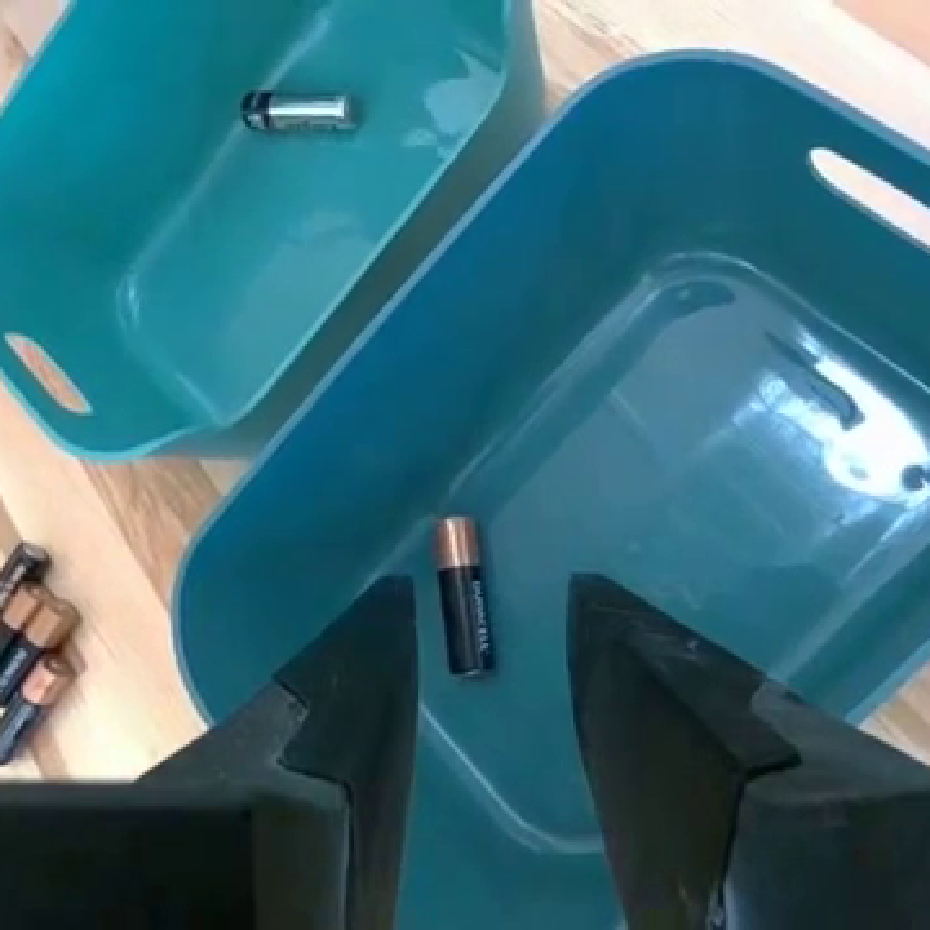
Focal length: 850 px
(1) Suppose the copper-tipped battery located at <466, 621> stays put and the dark battery located at <52, 621> is blown toward it. Would the dark battery located at <52, 621> drift to the right in the photo?
Solution: yes
(2) From the camera's view, would pushing the copper-tipped battery located at <466, 621> on its left side make it slide toward the dark battery located at <52, 621>?
Solution: no
